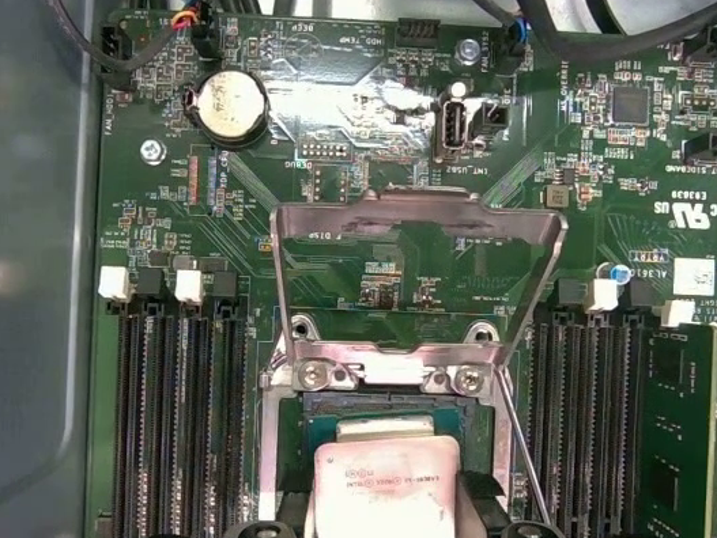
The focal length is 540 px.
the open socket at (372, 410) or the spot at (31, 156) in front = spot at (31, 156)
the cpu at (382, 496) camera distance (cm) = 15
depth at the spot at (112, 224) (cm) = 17
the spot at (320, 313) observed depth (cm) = 17
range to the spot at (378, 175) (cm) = 17
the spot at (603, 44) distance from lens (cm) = 16
